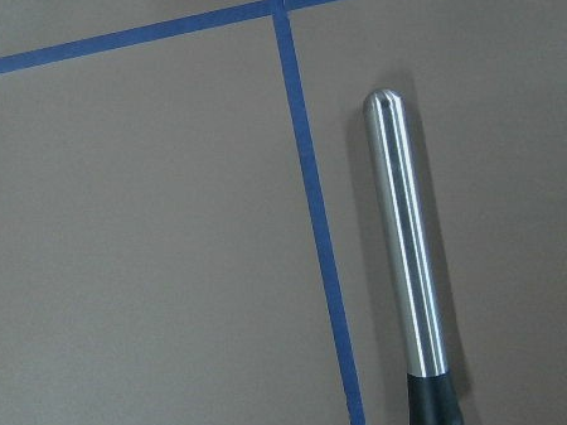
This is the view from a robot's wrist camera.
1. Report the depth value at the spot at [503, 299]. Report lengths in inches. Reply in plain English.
From where the picture was taken, the spot at [503, 299] is about 14.8 inches away.
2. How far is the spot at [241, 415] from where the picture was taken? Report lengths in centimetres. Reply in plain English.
The camera is separated from the spot at [241, 415] by 38.6 centimetres.
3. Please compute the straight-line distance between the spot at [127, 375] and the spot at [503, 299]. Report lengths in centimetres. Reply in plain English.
The spot at [127, 375] and the spot at [503, 299] are 24.4 centimetres apart.
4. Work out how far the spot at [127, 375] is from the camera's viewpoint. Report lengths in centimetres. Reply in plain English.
The depth of the spot at [127, 375] is 38.3 centimetres.
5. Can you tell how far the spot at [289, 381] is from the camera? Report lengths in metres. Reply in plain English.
The distance between the lens and the spot at [289, 381] is 0.384 metres.
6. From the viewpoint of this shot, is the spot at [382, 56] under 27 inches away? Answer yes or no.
yes
